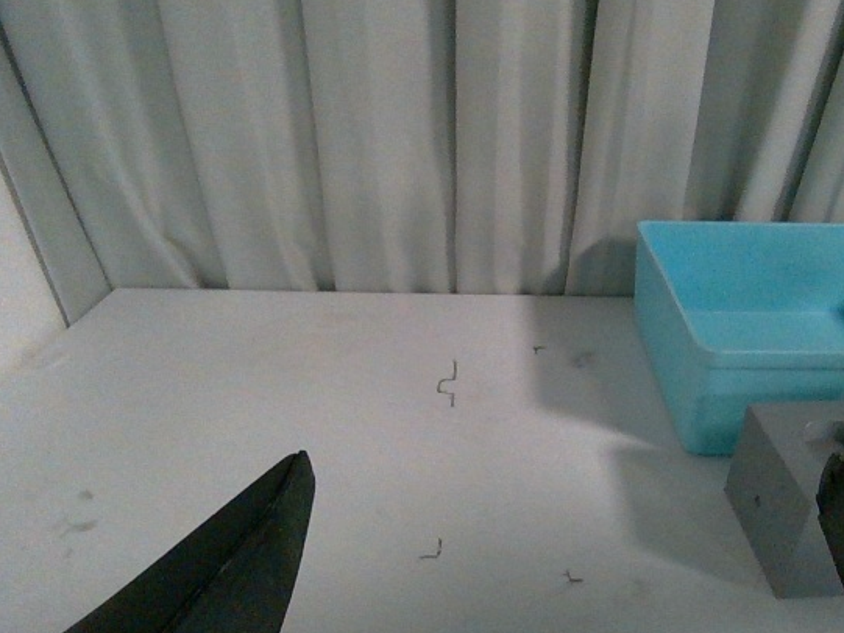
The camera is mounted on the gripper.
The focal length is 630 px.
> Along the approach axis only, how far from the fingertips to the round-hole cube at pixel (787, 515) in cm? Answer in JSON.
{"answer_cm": 17.8}
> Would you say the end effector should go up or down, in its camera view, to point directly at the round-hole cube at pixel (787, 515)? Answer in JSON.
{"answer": "down"}
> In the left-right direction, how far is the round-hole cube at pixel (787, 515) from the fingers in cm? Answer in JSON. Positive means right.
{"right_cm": 15.9}
